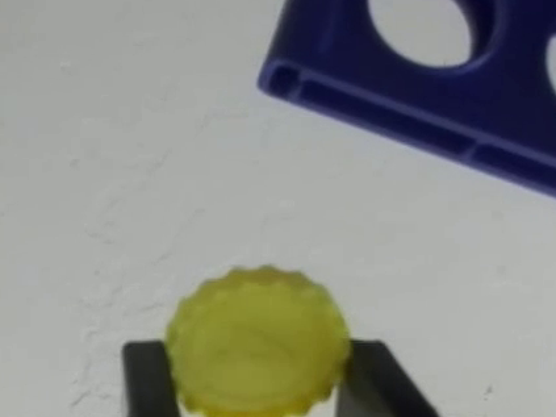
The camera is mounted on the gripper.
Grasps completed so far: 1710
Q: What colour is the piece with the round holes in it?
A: Dark blue
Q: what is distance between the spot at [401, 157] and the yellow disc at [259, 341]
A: About 284 mm apart.
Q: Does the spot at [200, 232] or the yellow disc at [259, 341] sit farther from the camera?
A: The farther one is the spot at [200, 232].
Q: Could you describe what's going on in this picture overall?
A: A yellow, round object with a scalloped edge is at the bottom, between two dark gripper fingers. A dark blue plastic piece with round holes sits at the upper right, on a pale, slightly marked surface.
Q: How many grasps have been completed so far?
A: 1710 grasps
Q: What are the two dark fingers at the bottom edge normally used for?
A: Gripping and holding objects
